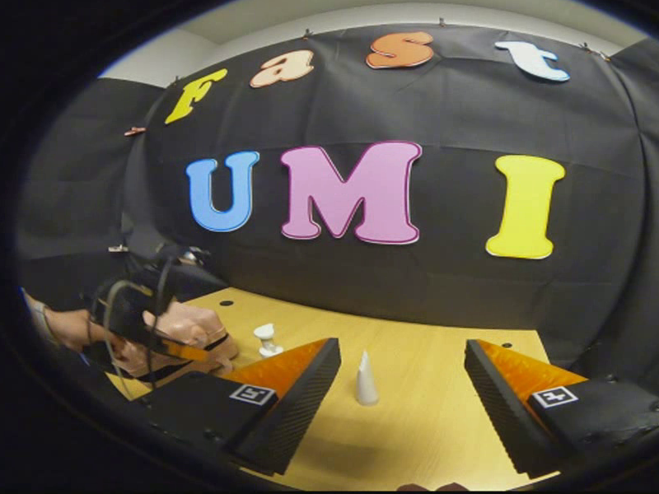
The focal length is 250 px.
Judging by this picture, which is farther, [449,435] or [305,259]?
[305,259]

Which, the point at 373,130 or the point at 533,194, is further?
the point at 373,130

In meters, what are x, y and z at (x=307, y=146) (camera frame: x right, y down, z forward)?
(-0.074, -0.292, 0.599)

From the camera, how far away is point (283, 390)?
3.45 inches

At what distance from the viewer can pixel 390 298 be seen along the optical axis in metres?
0.63

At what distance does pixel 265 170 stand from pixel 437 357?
0.72 metres

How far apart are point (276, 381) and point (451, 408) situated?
395 mm

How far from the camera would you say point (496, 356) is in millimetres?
97

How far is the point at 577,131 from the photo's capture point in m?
0.28

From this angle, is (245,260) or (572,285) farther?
(245,260)

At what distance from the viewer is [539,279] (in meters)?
0.43

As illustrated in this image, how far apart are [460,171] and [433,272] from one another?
0.28m

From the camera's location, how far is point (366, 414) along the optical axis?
12.89 inches

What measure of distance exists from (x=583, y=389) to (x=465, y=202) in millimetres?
512

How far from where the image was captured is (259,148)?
66.7 cm

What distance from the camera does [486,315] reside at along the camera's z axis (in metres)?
0.53

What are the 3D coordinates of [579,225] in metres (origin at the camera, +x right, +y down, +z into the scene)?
(0.562, -0.073, 0.349)
